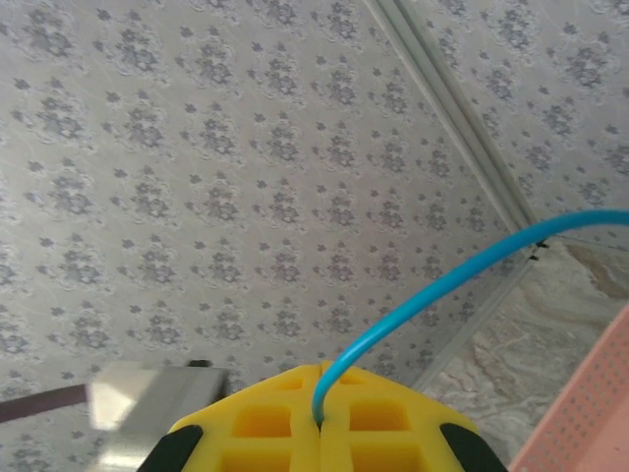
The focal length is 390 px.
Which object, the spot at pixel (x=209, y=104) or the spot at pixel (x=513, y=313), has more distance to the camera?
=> spot at pixel (x=513, y=313)
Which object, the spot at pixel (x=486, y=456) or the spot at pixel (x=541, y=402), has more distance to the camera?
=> spot at pixel (x=541, y=402)
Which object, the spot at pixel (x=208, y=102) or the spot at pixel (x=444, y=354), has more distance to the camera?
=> spot at pixel (x=444, y=354)
